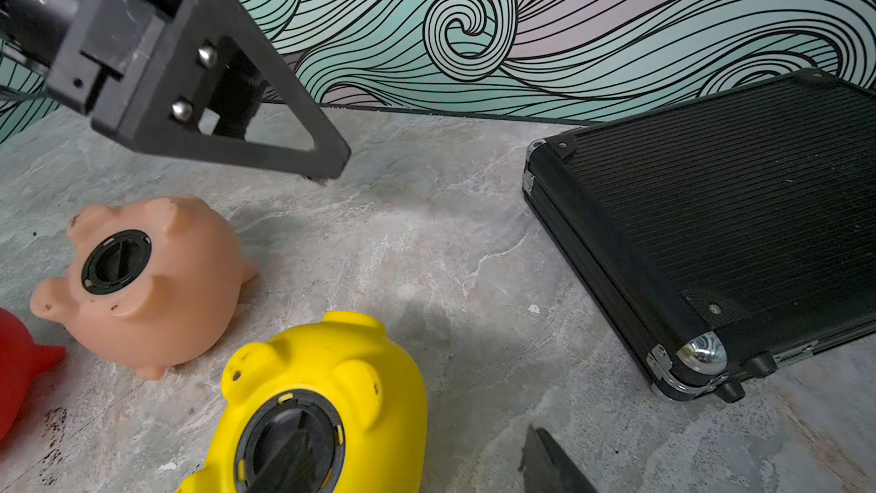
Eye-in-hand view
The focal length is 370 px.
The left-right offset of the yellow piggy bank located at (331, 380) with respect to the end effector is 3.5 centimetres left.
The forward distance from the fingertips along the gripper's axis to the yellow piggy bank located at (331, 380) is 5.8 centimetres.
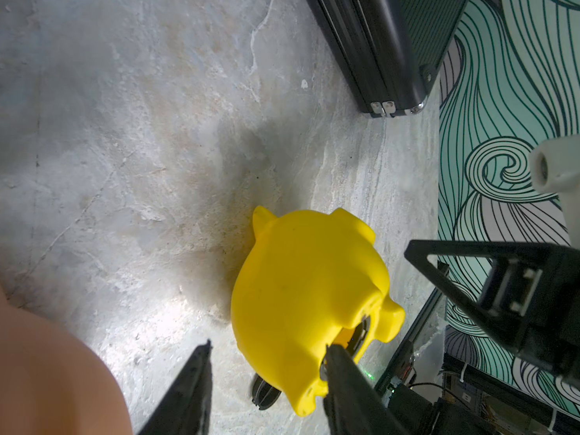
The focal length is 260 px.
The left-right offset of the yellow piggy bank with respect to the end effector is 2.4 centimetres right.
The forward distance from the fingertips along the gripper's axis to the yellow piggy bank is 4.6 centimetres.
